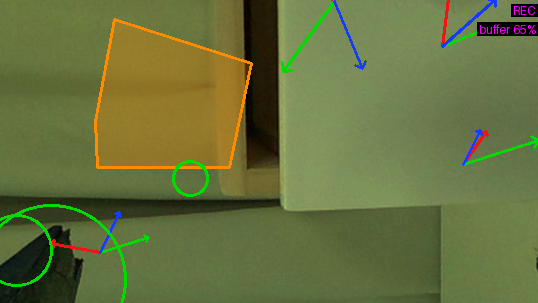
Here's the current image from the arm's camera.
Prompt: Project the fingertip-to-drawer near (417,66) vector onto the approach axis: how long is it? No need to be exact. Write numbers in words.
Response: Six centimetres

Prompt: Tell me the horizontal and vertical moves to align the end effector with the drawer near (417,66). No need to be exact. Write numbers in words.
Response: Right by three centimetres, then up by one centimetre

